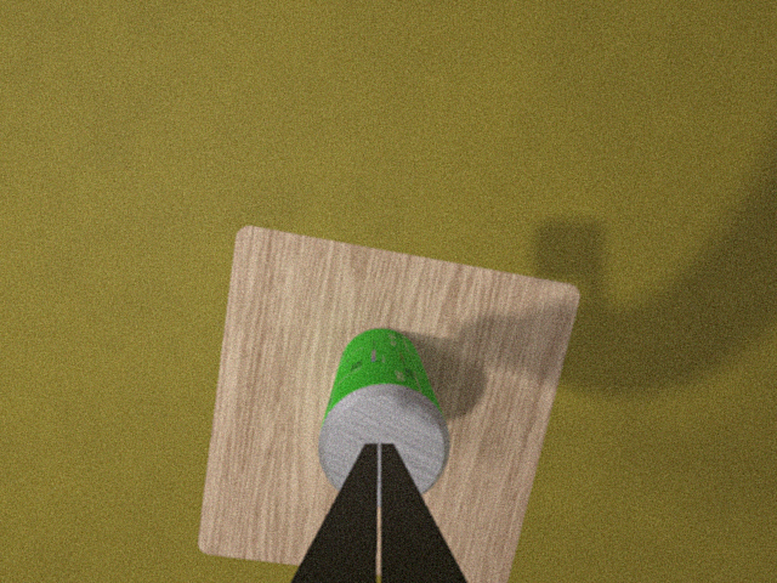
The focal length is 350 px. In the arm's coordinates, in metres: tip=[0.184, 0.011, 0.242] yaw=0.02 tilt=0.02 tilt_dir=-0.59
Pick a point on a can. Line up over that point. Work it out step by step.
Can: pixel (384, 411)
Spot straight below the gripper: (375, 314)
Gap right in the image ≈ 0.004 m
Gap up in the image ≈ -0.022 m
Image right, in the arm's axes = (cos(yaw), sin(yaw)) = (cos(0.02), sin(0.02)) = (1.000, 0.020)
Image up, in the arm's axes = (-sin(yaw), cos(yaw)) = (-0.020, 1.000)
Move = gap right × image right + gap up × image up = 0.004 × (1.000, 0.020) + (-0.022) × (-0.020, 1.000) = (0.004, -0.022) m
New position = tip + move = (0.184, 0.011) + (0.004, -0.022) = (0.188, -0.011) m
Length of the move = √(0.004² + (-0.022)²) = 0.022 m
Lined up before the move (within 0.02 m)? 0.022 ≥ 0.02, so no
